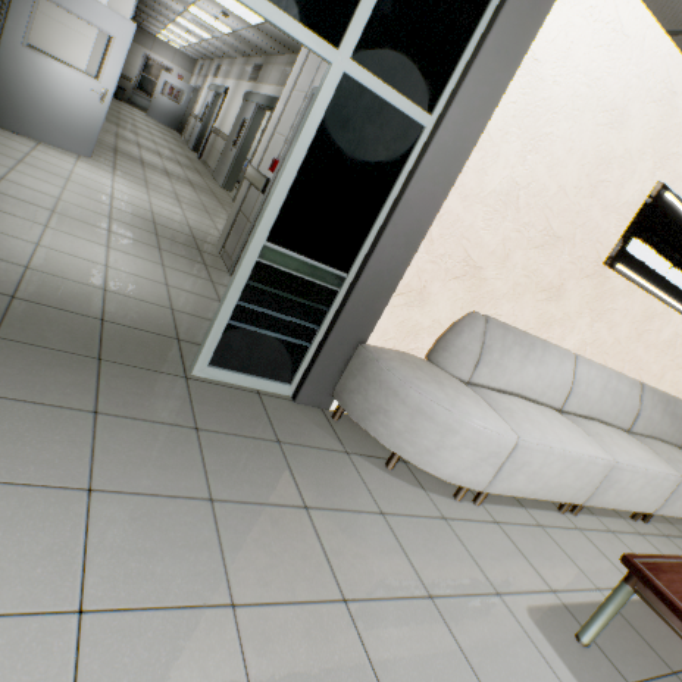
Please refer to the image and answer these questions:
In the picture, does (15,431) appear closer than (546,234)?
Yes

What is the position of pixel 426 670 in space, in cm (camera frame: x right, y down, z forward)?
(33, 127, 191)

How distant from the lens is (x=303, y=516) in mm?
2335

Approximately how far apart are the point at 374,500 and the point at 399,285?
1385 millimetres

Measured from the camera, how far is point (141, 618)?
1547 millimetres

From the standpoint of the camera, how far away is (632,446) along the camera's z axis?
4188mm

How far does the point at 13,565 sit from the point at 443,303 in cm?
280

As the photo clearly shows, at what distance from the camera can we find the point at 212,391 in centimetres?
293

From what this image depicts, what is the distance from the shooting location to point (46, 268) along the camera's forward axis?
3296 millimetres

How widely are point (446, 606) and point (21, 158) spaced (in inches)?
247

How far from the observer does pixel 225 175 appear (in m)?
11.2

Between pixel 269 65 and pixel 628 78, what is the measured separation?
9880 millimetres

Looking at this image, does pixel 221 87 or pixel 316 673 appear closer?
pixel 316 673

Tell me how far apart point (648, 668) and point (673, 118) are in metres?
3.60

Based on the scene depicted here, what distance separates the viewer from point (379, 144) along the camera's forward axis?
274 centimetres

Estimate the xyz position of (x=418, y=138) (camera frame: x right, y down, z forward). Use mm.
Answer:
(471, -1246, 2815)

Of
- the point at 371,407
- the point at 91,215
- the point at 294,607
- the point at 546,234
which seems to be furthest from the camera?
the point at 91,215

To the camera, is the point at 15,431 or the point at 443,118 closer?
the point at 15,431

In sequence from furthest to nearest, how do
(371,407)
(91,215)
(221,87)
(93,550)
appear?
(221,87), (91,215), (371,407), (93,550)

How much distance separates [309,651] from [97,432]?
1.27 meters

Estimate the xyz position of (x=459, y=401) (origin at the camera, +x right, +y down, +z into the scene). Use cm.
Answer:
(74, 37, 297)

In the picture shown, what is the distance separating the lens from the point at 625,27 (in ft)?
9.52

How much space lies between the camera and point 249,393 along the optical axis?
3131mm
